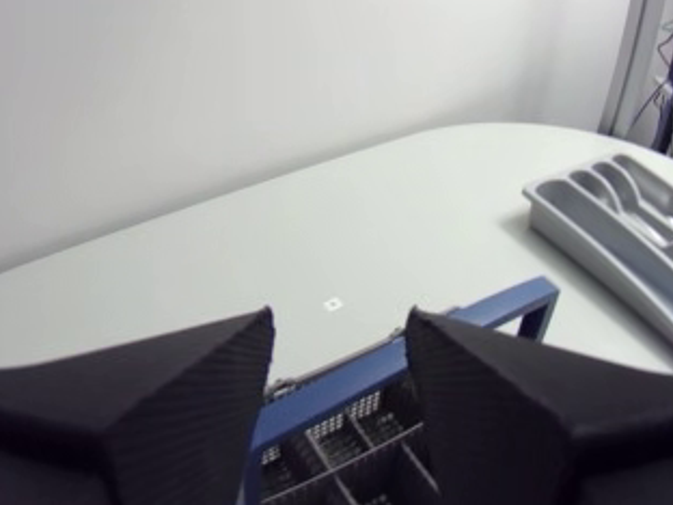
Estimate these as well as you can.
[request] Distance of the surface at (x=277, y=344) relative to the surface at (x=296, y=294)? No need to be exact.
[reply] Around 3in.
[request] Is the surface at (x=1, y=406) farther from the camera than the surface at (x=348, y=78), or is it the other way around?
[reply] My answer is the surface at (x=348, y=78).
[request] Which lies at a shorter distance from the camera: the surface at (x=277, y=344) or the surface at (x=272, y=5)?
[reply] I'd say the surface at (x=277, y=344).
